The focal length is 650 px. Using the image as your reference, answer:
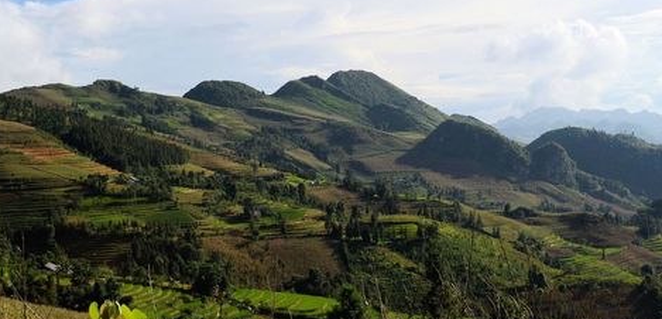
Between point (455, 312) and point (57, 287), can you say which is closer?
point (455, 312)

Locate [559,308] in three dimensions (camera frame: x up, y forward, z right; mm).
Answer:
(-1046, 4483, 1605)

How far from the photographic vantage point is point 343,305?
30540 millimetres

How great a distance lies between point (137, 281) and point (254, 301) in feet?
50.8

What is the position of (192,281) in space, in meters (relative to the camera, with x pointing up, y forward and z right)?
(-15.00, 79.31, -16.95)

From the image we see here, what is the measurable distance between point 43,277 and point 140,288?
2068cm

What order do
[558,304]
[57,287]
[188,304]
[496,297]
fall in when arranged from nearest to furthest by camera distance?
1. [496,297]
2. [558,304]
3. [57,287]
4. [188,304]

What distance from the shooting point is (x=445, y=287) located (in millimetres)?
3608

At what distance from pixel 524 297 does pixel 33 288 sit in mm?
39869

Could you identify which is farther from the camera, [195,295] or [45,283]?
[195,295]

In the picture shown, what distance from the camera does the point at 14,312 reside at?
475 inches

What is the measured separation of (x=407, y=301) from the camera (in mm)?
4100

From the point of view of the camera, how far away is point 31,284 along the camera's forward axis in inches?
1619

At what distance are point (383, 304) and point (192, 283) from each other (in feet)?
256

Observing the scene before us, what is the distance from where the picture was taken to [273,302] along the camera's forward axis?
3.12m

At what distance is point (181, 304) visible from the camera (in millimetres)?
63530

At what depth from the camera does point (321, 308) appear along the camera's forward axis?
73289mm

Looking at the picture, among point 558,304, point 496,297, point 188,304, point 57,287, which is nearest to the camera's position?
point 496,297

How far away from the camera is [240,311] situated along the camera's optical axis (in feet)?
204

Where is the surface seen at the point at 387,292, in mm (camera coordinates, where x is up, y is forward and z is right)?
(-988, 4753, 419)

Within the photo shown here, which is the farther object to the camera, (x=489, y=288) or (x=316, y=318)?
(x=316, y=318)

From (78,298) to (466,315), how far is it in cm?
5002

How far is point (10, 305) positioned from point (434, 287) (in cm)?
1190
